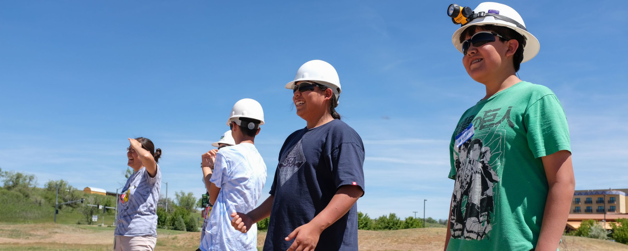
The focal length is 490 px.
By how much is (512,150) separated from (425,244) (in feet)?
71.9

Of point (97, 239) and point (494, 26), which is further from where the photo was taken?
point (97, 239)

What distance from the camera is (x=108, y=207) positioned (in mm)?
77375

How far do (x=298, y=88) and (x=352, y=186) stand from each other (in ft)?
2.88

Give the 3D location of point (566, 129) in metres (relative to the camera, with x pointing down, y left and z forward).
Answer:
(0.02, -1.10, 2.13)

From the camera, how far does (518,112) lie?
7.32ft

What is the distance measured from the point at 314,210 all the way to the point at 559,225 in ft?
4.30

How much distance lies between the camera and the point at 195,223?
52344 mm

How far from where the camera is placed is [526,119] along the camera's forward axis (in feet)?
7.19

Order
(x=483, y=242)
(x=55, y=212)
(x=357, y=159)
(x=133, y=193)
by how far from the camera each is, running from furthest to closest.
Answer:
1. (x=55, y=212)
2. (x=133, y=193)
3. (x=357, y=159)
4. (x=483, y=242)

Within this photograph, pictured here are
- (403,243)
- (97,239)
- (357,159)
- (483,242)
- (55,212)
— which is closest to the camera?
(483,242)

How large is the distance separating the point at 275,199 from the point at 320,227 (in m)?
0.60

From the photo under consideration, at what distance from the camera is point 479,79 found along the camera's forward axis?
256 cm

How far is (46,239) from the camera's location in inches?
1193

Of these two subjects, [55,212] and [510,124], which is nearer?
[510,124]

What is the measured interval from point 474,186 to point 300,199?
1044mm

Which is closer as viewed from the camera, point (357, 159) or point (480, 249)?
point (480, 249)

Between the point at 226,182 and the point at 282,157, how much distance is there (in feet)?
3.65

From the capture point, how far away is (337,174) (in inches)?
106

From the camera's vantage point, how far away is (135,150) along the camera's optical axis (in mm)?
5828

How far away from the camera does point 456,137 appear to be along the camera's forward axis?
2.62 m

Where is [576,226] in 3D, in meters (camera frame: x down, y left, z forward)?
(12.34, -32.10, 59.62)

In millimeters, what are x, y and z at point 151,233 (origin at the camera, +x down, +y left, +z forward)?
(1291, 1945, 5828)
